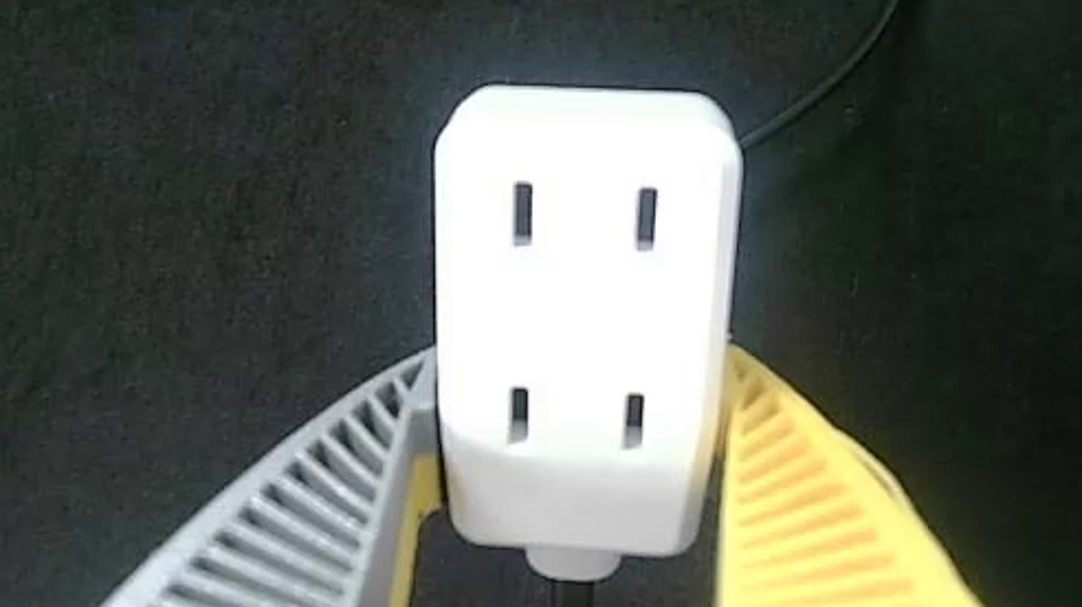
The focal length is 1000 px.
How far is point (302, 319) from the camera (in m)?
0.22
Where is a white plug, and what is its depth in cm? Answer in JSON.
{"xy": [586, 201], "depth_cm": 10.4}
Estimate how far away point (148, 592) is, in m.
0.09
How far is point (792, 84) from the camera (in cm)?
21.1
